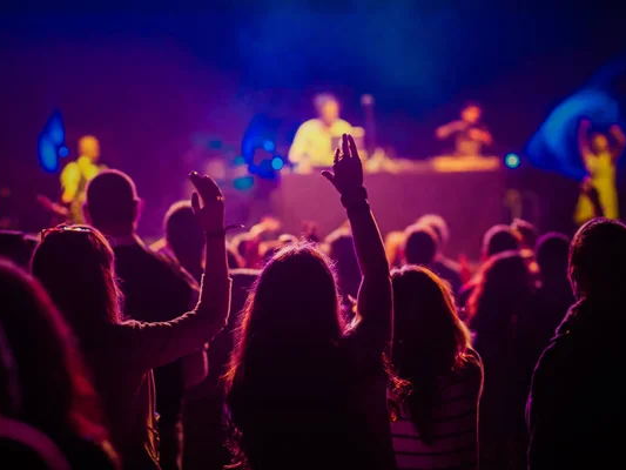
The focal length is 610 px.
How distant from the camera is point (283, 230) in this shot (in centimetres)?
841

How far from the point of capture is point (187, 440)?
152 inches

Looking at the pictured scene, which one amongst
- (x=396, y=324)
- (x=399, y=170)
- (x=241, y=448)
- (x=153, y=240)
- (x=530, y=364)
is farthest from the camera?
(x=153, y=240)

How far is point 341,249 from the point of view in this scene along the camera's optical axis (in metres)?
4.10

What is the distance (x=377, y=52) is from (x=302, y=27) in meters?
1.82

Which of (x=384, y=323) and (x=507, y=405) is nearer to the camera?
(x=384, y=323)

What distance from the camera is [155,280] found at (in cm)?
313

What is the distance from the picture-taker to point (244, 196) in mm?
9745

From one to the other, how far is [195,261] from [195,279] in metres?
0.11

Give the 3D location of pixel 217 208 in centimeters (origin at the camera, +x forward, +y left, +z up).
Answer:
(223, 35, 10)

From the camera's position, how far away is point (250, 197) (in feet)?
30.0

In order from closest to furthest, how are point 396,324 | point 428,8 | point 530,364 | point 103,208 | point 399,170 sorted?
point 396,324, point 103,208, point 530,364, point 399,170, point 428,8

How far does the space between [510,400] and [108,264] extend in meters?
2.73

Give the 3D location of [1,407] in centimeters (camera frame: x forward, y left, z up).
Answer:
(117, 60, -33)

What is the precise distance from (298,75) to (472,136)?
491 centimetres

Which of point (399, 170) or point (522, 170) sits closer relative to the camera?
point (399, 170)

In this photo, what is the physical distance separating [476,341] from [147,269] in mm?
2027

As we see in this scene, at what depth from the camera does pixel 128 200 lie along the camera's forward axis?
3224 mm

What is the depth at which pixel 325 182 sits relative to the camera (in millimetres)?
8182

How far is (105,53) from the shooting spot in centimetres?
1232

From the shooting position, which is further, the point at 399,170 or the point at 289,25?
the point at 289,25

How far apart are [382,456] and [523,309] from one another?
2.26 meters

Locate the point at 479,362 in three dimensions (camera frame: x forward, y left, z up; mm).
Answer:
(2475, -670, -512)
